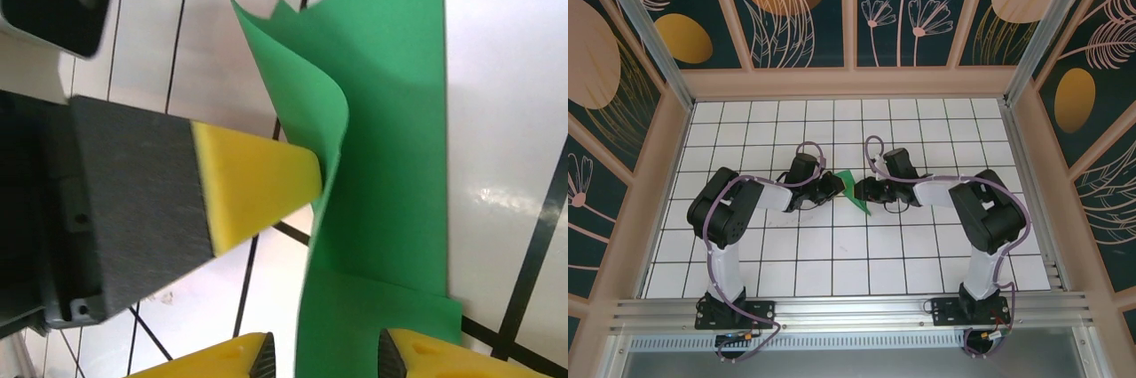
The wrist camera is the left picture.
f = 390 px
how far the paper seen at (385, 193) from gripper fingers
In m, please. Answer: 0.049 meters
